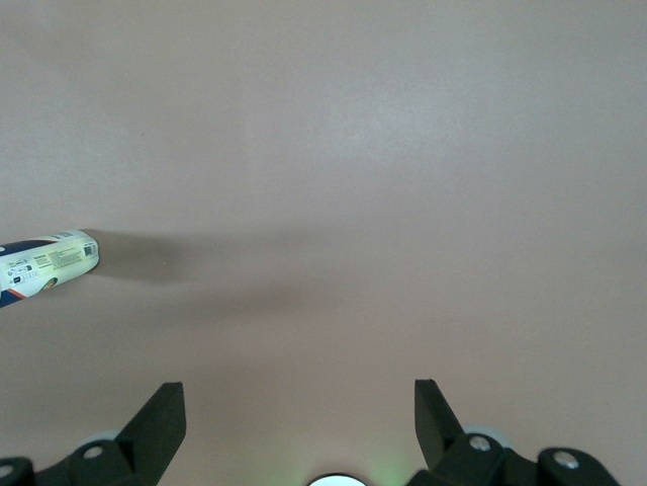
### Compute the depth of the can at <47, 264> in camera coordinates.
20.1 inches

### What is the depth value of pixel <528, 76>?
22.7 inches

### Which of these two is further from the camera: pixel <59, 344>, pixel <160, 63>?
pixel <59, 344>

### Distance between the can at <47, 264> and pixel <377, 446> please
23.7 inches

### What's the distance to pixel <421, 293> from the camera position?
25.4 inches

